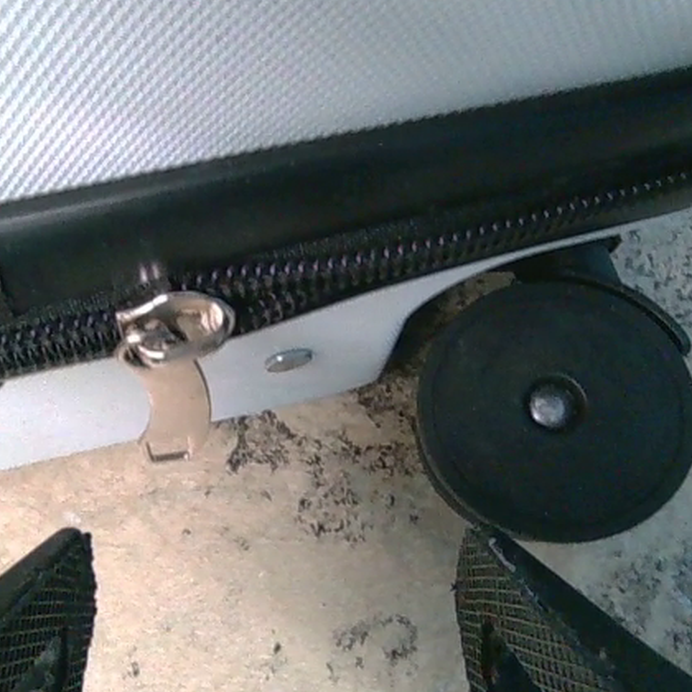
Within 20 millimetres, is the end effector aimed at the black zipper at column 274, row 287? no
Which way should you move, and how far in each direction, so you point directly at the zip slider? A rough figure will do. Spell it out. thirteen millimetres left, then thirty-seven millimetres up
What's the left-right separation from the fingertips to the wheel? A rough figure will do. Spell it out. sixty-one millimetres right
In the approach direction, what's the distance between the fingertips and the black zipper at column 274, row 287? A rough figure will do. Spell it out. five millimetres
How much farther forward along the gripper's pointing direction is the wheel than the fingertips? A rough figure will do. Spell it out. forty-five millimetres
